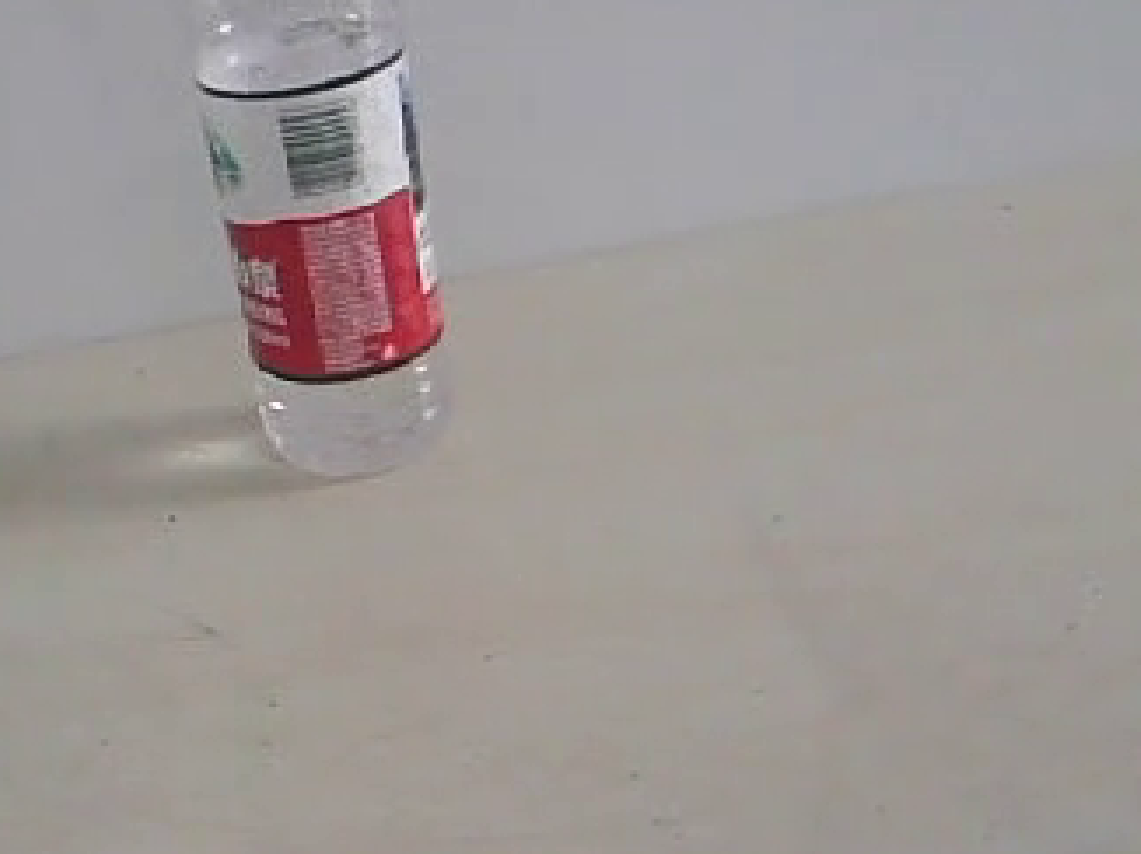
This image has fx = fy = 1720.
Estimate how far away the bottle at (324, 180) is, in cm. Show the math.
True size: about 6.3 cm
Edges: (217, 195), (421, 167)
Size in pixels = sqrt((421 - 217)^2 + (195 - 167)^2) = 206 px
Depth = focal length * true size / size in pixels = 1720 * 6.3 / 206 = 52.6 cm
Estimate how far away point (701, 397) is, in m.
0.575
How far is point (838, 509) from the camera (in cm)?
50.5
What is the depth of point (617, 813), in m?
0.409
